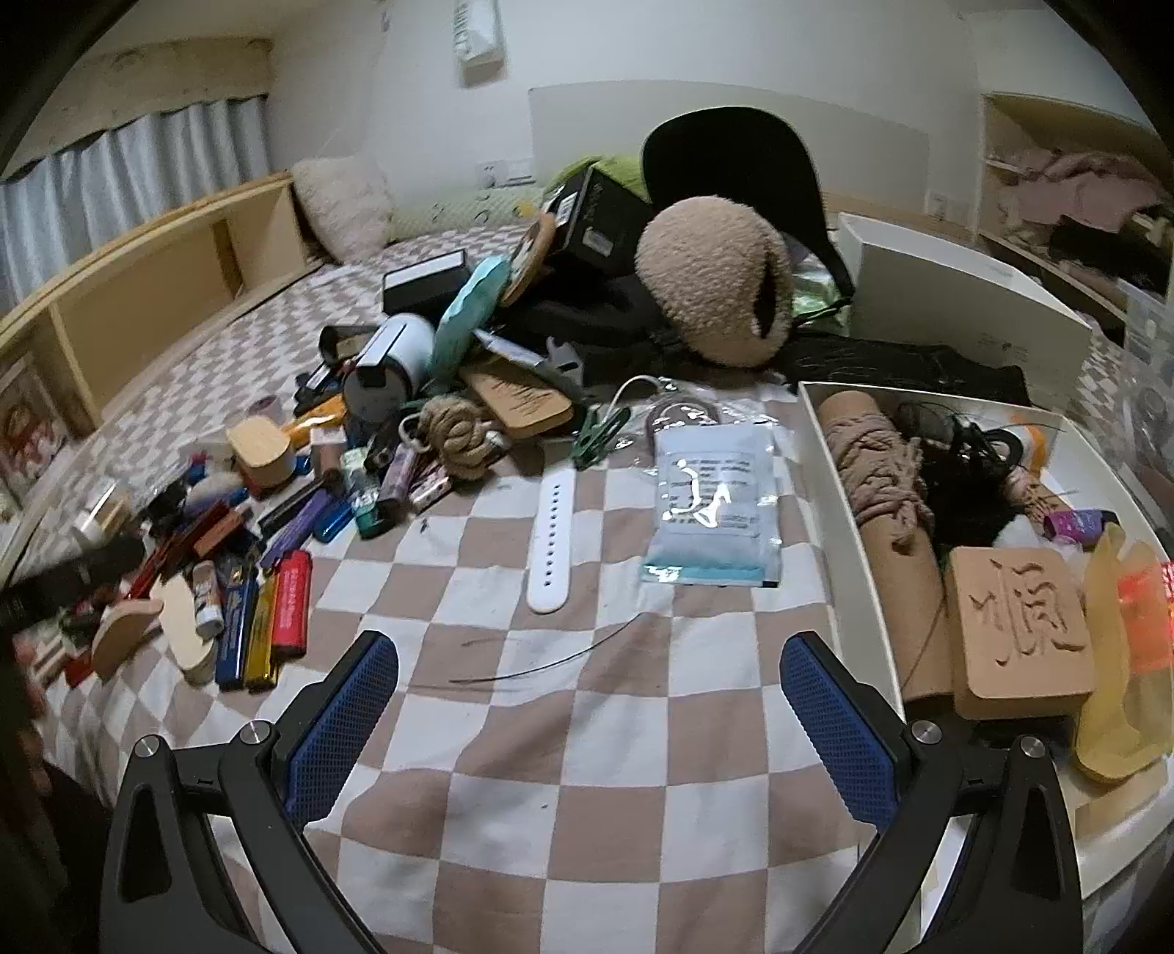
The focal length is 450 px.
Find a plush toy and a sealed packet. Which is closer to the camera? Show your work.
Plush toy: pixel (720, 287), depth ≈ 30.4 cm
Sealed packet: pixel (712, 507), depth ≈ 22.3 cm
Comparison: 22.3 < 30.4
Answer: sealed packet
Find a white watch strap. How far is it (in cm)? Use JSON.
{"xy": [551, 544], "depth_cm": 23.8}
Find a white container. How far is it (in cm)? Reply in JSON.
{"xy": [844, 470], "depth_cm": 20.6}
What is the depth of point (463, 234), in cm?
95.7
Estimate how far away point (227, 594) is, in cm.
20.4
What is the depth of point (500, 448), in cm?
30.3
